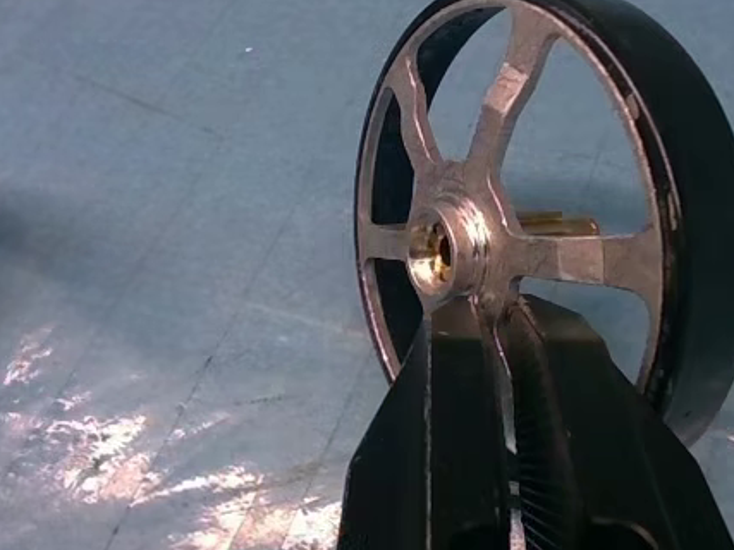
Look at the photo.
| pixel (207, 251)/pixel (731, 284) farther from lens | Pixel (207, 251). |
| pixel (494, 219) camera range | 10.5 cm. |
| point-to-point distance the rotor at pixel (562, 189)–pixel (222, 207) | 9.5 cm. |
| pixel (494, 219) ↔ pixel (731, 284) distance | 3.6 cm. |
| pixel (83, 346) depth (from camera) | 18.8 cm. |
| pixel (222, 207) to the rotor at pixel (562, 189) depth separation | 3.1 cm. |
